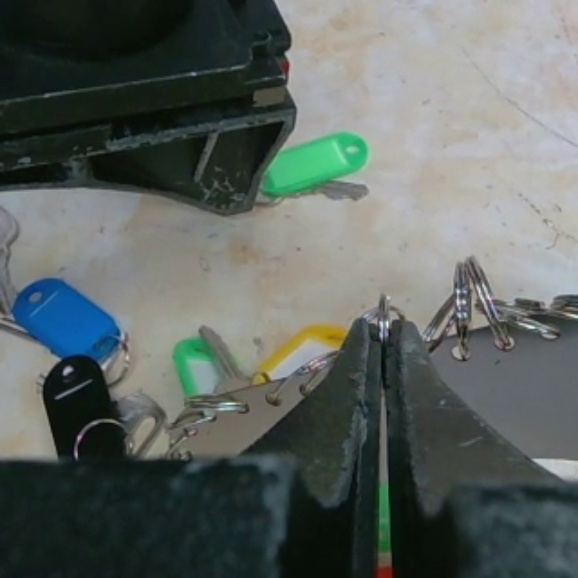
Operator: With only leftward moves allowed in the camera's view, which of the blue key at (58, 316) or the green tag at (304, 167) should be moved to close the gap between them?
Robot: The green tag
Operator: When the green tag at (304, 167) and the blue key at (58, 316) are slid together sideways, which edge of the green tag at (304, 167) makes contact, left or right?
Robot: Left
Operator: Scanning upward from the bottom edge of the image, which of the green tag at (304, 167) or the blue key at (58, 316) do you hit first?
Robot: The blue key
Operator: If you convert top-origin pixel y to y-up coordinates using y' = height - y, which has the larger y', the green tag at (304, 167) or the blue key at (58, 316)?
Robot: The green tag
